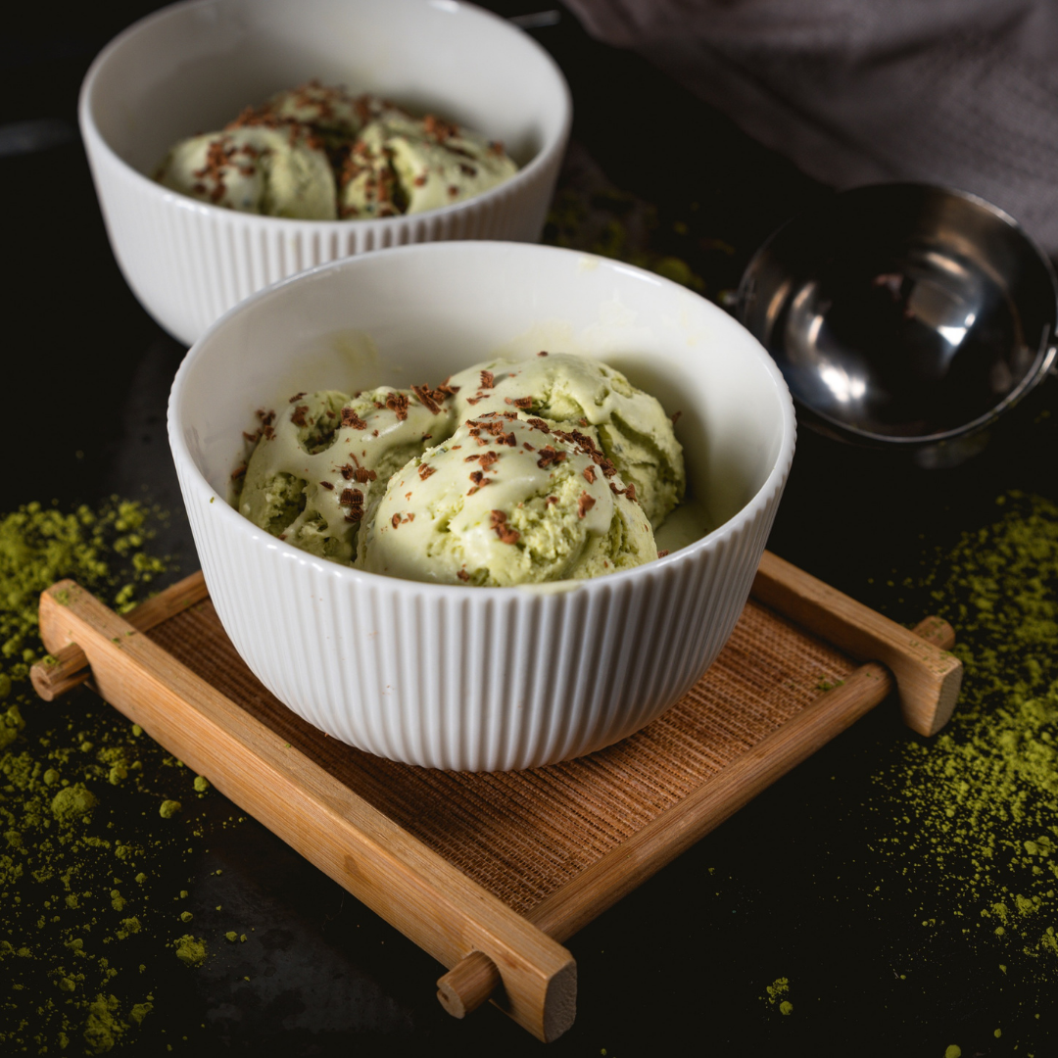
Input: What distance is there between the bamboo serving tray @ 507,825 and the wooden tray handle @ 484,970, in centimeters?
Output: 3.7cm
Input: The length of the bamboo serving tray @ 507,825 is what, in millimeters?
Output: 179mm
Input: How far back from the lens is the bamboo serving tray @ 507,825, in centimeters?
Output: 34.5cm
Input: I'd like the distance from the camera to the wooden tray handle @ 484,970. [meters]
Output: 0.314m
